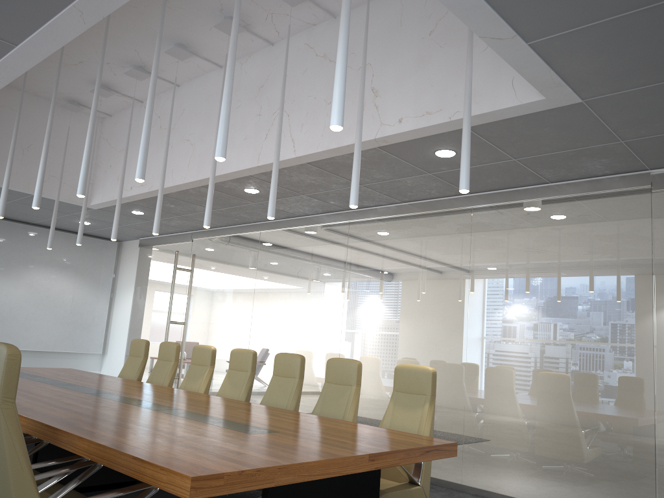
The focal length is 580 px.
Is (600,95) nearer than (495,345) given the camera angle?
Yes

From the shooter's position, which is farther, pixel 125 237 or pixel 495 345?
pixel 125 237

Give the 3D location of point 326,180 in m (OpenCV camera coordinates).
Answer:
(-0.07, -0.84, 7.03)

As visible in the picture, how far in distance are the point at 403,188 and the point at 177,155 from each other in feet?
10.3

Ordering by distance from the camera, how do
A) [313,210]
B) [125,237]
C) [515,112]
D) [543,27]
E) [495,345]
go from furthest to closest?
[125,237] > [313,210] > [495,345] > [515,112] > [543,27]

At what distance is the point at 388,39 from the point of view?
559cm

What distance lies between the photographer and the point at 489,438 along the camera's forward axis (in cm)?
645

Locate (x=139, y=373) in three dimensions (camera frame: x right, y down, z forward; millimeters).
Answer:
(-2739, 1778, 8193)

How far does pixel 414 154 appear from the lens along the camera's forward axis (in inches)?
231

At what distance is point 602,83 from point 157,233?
4794 mm

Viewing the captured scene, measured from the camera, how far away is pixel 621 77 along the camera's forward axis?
3.99 m

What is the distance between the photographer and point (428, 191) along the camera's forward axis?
282 inches

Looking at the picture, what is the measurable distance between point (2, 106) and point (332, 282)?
558 cm

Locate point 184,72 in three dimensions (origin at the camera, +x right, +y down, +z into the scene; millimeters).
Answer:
(-1987, -2380, 7746)

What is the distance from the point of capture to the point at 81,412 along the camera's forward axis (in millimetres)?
4221

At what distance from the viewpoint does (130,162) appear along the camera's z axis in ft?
28.8

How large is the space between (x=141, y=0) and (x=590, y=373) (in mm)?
6108

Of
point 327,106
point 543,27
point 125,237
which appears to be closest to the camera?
point 543,27

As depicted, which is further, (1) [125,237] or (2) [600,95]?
(1) [125,237]

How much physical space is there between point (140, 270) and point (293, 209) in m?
5.16

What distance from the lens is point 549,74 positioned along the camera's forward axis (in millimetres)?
4011

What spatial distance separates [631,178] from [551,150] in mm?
1106

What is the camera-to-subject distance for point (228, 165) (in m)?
7.02
